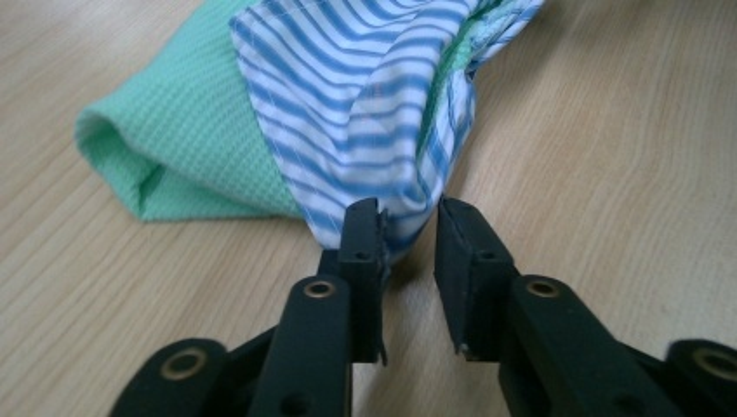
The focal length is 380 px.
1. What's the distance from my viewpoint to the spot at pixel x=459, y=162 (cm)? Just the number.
13.7
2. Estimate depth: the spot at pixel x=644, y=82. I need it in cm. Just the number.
14.3
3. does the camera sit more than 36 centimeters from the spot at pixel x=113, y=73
No
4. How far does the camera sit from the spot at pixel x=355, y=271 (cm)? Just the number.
7.4
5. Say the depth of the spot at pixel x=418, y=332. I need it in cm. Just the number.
11.2
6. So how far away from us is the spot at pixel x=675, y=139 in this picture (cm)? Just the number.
13.1
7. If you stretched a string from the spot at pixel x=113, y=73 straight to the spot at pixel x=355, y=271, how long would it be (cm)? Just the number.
17.8
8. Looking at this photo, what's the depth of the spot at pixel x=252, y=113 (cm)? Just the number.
12.7
